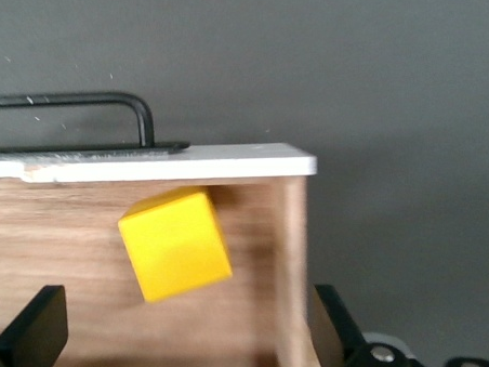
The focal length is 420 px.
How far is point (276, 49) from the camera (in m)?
0.37
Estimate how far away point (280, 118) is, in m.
0.38
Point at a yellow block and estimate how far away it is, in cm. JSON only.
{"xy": [170, 231], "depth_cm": 21.8}
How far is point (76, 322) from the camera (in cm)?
27.1
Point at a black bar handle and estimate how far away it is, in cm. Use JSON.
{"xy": [110, 96], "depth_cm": 22.9}
